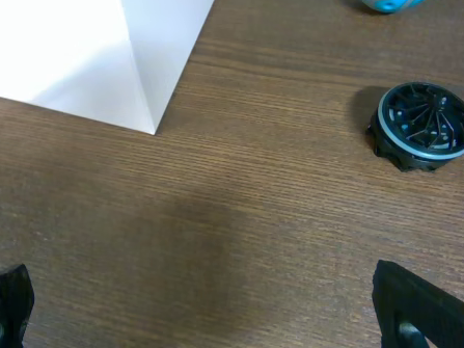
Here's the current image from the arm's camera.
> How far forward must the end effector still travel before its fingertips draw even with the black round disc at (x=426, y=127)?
107 mm.
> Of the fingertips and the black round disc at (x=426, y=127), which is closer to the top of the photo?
The black round disc at (x=426, y=127).
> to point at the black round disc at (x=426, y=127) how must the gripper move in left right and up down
130 mm to the right / 10 mm up.
